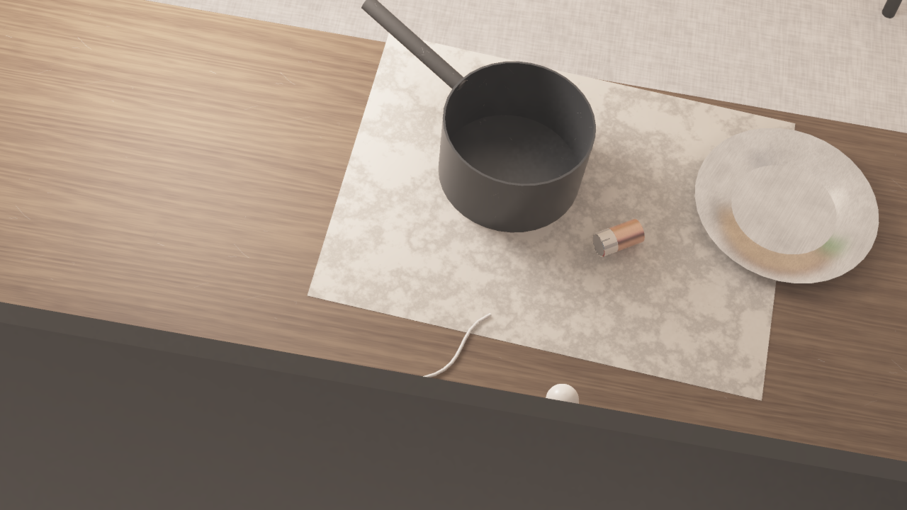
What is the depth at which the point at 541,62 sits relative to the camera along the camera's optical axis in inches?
120.43

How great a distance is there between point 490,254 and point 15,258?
609 millimetres

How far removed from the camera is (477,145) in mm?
2122

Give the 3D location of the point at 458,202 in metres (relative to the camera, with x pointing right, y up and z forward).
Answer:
(0.006, 0.070, 2.052)

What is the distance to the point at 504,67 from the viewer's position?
2.07 metres

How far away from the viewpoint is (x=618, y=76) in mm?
3057

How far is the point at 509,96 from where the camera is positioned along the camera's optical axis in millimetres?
2120

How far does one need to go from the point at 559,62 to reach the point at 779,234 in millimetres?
1062

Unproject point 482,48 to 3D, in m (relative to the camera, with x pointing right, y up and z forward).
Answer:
(0.058, 0.408, 3.065)

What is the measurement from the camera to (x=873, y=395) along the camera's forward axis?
1975 mm

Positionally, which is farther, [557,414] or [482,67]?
[482,67]

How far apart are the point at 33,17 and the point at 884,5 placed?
1798mm

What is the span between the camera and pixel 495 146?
83.59 inches

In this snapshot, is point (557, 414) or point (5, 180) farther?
point (5, 180)

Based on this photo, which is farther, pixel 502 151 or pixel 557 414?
pixel 502 151

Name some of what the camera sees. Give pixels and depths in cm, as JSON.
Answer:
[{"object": "battery", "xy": [618, 237], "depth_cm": 202.9}, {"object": "plate", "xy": [786, 205], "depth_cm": 211.3}]

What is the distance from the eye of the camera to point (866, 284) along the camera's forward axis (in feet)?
6.77

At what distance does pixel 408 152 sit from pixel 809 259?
1.824ft
